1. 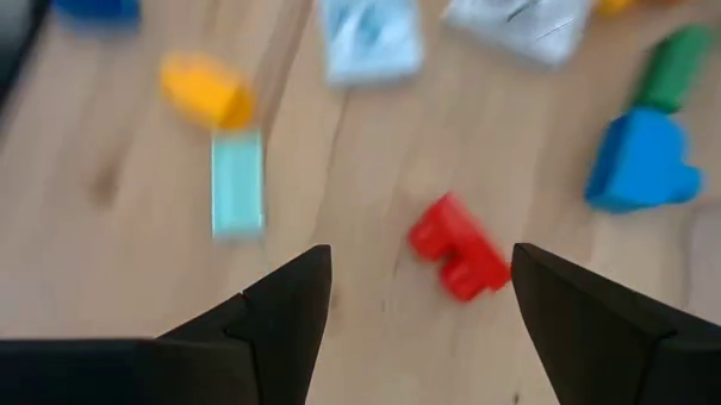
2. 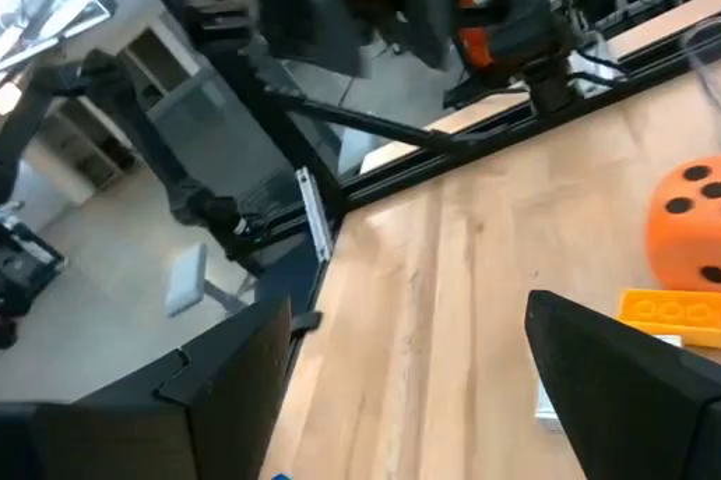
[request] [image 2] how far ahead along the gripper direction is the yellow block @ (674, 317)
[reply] 172 millimeters.
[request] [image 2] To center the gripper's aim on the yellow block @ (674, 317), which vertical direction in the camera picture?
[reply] Down.
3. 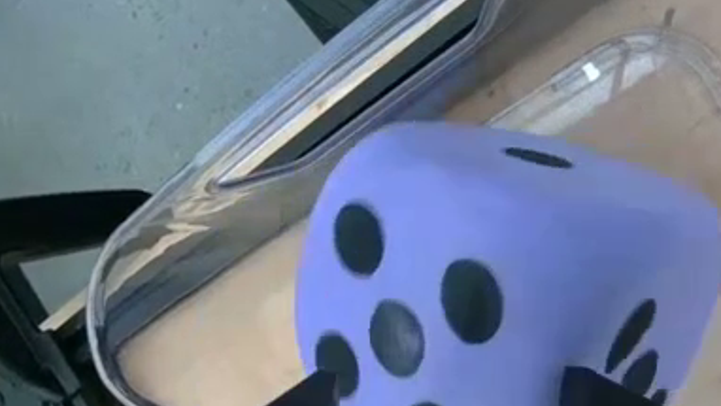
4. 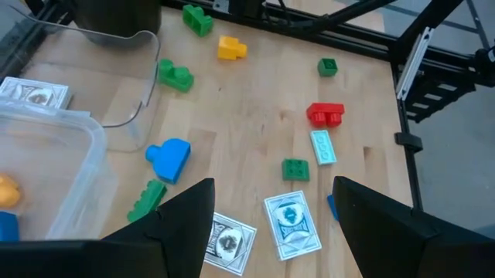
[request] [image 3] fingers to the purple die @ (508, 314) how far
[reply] 17 millimeters.
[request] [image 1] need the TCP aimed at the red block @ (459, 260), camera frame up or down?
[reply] Down.
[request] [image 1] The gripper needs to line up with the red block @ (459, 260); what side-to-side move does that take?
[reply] 36 millimeters to the right.
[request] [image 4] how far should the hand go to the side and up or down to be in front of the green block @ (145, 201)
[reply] 153 millimeters to the left, 138 millimeters down.
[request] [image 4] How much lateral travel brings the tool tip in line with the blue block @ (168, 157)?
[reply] 132 millimeters to the left.
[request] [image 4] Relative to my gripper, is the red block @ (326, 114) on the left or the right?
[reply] Right.
